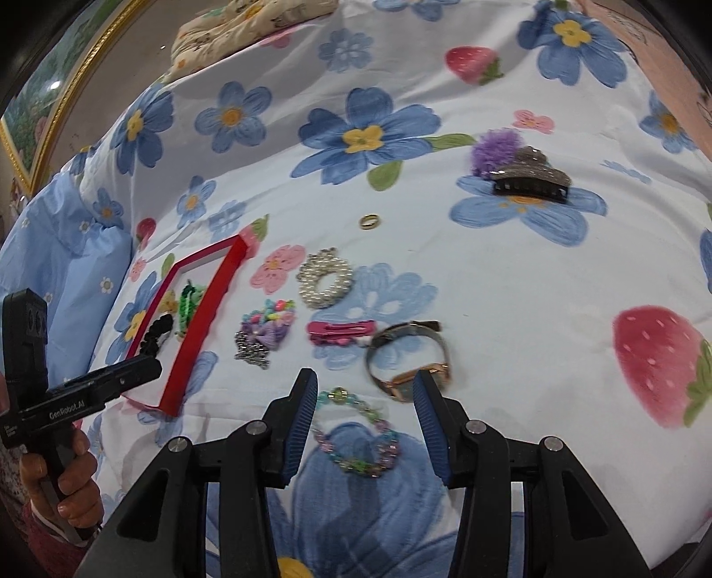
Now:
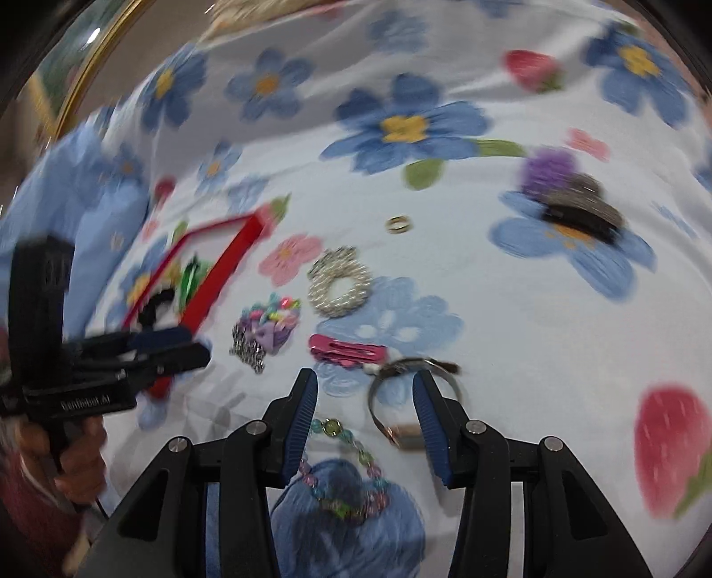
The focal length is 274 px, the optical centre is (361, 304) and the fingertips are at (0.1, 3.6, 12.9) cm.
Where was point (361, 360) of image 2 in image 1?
[355, 335]
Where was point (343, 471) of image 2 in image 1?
[355, 431]
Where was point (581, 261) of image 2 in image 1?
[535, 221]
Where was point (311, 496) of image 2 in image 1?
[329, 461]
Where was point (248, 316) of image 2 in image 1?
[248, 320]
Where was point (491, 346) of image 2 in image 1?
[465, 302]
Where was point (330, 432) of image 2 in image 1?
[337, 400]
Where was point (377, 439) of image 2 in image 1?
[380, 396]
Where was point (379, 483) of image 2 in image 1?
[389, 435]
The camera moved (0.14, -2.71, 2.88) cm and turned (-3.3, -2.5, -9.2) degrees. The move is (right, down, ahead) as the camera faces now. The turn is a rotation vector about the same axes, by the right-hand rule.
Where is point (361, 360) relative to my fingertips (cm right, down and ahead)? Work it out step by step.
In image 1: (355, 335)
Lens distortion: small
With the camera's turn undone = (355, 335) rotated by (3.3, 2.5, 9.2) degrees = (363, 319)
Shift in y = 319 - 360 = -41 px
Pixels from centre = 319 - 304 = 15 px
Depth = (focal length · move down - pixels from centre · move ahead) / shift = (274 · (-2.71) - 15 · 2.88) / (-41) = (-742.54 - 43.2) / (-41) = -785.74 / (-41) = 19.2 cm
Right of the camera = (x - centre x) · depth / focal length = (361 - 361) · 19.2 / 274 = 0.0 cm
Down from the camera = (y - centre y) · depth / focal length = (360 - 304) · 19.2 / 274 = 3.9 cm
Offset = (right, down, depth) - fingertips = (0.0, 3.9, 19.2) - (0.1, 3.6, 12.9) = (-0.1, 0.3, 6.3) cm
Between the fingers? no
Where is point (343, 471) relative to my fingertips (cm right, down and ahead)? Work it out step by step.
In image 1: (355, 431)
Lens distortion: too large to triangulate
Depth by eye ≈ 14.2 cm
Right of the camera ≈ -1.1 cm
Down from the camera ≈ 10.0 cm
Offset = (right, down, depth) - fingertips = (-1.1, 10.0, 14.2) - (0.1, 3.6, 12.9) = (-1.2, 6.4, 1.3) cm
Between the fingers? no
